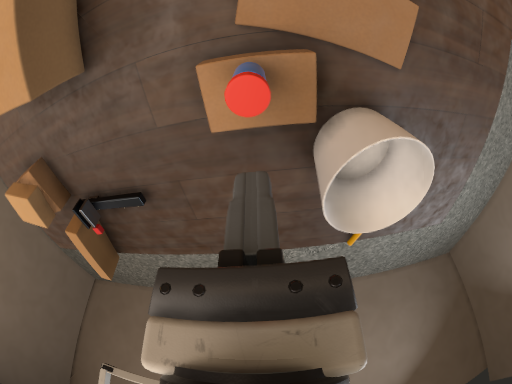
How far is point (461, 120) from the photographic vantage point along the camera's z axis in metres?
0.292

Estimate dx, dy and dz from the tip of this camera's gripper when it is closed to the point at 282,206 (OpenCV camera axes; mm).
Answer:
(59, 38, 332)

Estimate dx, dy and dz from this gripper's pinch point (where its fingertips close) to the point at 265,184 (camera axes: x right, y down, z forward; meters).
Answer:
(0.007, 0.002, -0.016)

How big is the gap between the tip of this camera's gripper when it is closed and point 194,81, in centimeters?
23.3

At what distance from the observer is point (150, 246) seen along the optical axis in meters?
0.583

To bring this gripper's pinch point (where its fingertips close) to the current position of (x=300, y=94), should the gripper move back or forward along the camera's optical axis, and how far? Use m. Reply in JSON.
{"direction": "forward", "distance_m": 0.123}

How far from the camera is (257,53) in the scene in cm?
23.5

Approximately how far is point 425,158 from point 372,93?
5.22 inches

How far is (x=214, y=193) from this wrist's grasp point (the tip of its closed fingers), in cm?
31.5

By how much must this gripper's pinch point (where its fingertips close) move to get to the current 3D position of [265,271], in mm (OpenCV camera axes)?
(5, 32, -63)

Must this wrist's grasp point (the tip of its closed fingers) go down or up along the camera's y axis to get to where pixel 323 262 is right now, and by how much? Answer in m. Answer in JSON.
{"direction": "down", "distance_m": 0.030}

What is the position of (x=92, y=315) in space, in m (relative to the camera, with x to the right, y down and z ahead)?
(-2.792, 2.109, 2.460)

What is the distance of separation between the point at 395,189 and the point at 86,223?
67.5cm

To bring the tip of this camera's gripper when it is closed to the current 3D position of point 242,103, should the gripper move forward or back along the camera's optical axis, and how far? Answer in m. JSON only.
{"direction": "forward", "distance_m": 0.045}

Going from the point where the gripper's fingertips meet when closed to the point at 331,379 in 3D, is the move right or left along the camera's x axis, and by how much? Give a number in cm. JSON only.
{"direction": "right", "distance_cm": 2.2}

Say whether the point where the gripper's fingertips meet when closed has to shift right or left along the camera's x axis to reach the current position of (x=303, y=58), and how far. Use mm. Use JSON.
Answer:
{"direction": "right", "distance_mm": 59}

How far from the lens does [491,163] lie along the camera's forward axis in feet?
4.098

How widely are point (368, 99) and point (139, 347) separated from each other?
3522 mm

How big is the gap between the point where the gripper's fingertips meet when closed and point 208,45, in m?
0.234

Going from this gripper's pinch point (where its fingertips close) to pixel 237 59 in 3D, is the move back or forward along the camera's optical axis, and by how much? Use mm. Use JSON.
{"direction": "forward", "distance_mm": 91}
